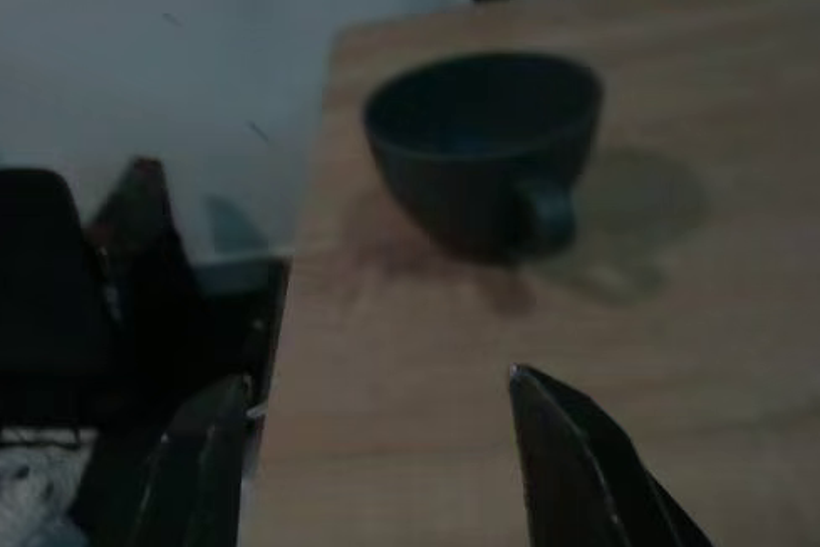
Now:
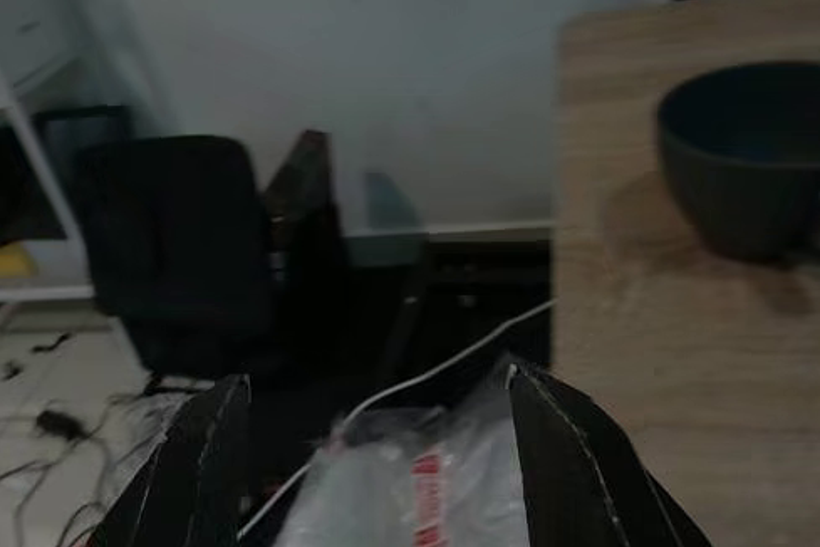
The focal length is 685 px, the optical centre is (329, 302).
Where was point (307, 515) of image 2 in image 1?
out of view
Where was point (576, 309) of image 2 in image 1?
[304, 327]
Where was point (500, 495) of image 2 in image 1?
hidden
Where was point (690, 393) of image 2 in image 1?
[400, 411]
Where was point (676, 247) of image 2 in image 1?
[413, 252]
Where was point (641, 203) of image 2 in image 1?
[386, 209]
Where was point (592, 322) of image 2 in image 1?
[317, 341]
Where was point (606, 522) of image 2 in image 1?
on the gripper
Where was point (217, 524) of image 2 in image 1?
on the gripper
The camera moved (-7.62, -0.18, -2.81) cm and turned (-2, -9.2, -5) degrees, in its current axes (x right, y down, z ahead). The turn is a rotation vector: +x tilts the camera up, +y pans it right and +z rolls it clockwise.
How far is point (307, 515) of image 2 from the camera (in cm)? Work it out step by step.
Same point in image 1: out of view, so can't triangulate
Estimated depth ≈ 78.1 cm
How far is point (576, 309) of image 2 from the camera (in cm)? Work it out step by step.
Same point in image 1: (304, 327)
Lens distortion: small
With the camera's turn undone = (304, 327) rotated by (2, 9.2, 5) degrees = (413, 306)
Parallax in x = 413 - 576 = -163 px
Pixels from centre = 413 - 329 = 84 px
Depth = (focal length · move right - pixels from centre · move ahead) / parallax = (685 · (-7.62) - 84 · (-2.81)) / (-163) = (-5219.7 - (-236.04)) / (-163) = -4983.66 / (-163) = 30.6 cm
